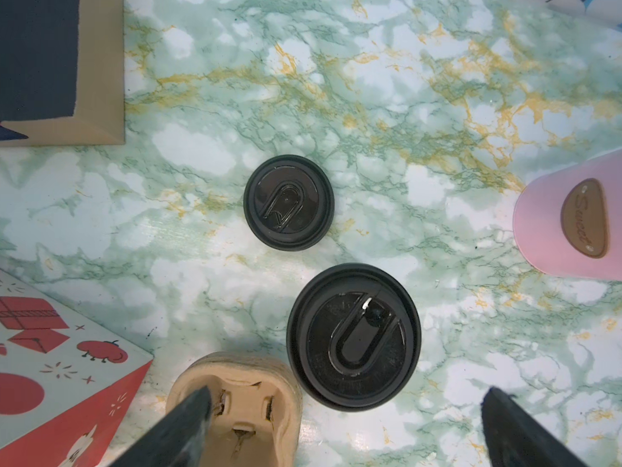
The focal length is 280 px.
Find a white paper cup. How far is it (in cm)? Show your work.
Pixel: (352, 336)
Endpoints: (286, 333), (420, 341)
Apparent size = sqrt((420 - 286)**2 + (341 - 333)**2) = 134 px
Actual size ~ 8.5 cm
Depth = focal length * actual size / apparent size = 280 * 8.5 / 134 = 17.8 cm
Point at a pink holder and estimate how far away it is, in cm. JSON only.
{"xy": [616, 218], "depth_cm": 20.1}
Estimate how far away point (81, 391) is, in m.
0.200
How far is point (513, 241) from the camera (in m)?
0.313
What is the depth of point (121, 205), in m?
0.280
